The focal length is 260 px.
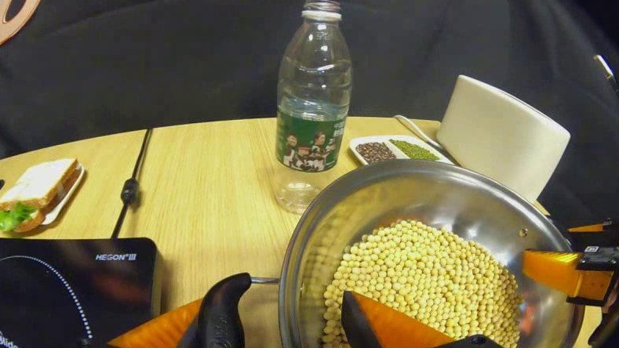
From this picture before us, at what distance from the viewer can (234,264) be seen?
20.0cm

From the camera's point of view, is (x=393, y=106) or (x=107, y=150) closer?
(x=107, y=150)

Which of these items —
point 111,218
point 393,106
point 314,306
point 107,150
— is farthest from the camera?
point 393,106

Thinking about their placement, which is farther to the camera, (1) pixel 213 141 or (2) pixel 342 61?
(1) pixel 213 141

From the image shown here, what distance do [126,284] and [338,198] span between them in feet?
0.527

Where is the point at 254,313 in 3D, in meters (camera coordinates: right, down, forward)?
(-0.040, 0.124, 0.163)

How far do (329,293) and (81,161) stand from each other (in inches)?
16.95

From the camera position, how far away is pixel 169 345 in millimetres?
67

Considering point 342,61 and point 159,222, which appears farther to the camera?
point 159,222

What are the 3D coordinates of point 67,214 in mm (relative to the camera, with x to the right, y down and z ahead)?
(-293, 51, 191)

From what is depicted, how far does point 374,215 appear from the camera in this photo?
0.218 m

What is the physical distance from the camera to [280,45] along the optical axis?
1.257 ft

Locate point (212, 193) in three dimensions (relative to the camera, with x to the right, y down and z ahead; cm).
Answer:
(-11.4, 2.5, 27.4)

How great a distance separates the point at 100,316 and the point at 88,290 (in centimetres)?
2.6

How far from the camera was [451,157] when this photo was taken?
1.337 ft

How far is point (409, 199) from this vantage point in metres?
0.227

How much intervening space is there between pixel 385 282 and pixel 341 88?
0.183m

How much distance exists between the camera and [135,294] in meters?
0.108

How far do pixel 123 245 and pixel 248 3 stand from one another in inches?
16.82

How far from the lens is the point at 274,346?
14.1 cm

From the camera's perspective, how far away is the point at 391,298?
16.9 centimetres

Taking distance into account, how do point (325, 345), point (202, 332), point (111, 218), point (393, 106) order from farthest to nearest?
point (393, 106)
point (111, 218)
point (325, 345)
point (202, 332)

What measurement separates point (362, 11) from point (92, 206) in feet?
1.845
